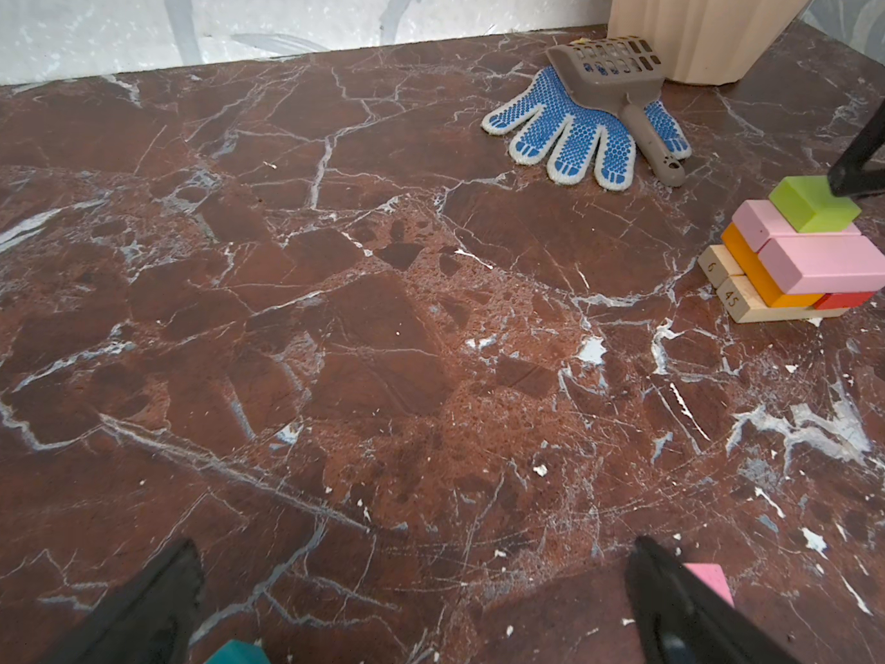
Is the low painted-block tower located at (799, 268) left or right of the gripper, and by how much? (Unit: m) The lateral offset of the low painted-block tower located at (799, 268) from the gripper fingertips is 0.216 metres to the right.
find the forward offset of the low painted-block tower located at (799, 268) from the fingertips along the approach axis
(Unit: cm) Only counting the approach direction, the low painted-block tower located at (799, 268) is forward of the fingertip plane by 15.9 centimetres.
